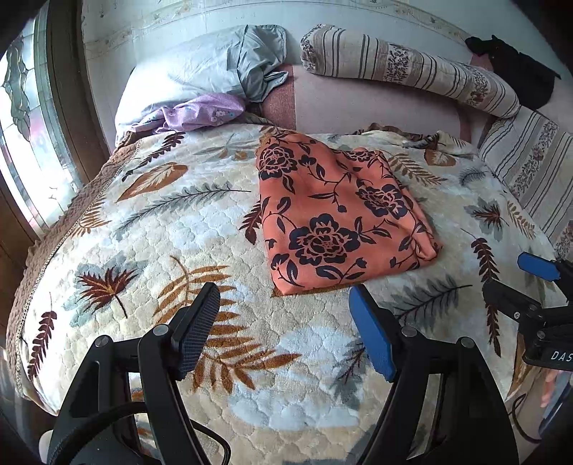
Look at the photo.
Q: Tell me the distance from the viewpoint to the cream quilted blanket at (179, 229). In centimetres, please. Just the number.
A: 31.2
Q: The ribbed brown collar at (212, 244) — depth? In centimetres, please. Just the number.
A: No ribbed brown collar visible.
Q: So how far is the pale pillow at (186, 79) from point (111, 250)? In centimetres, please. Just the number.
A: 58.4
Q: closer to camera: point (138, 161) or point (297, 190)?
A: point (297, 190)
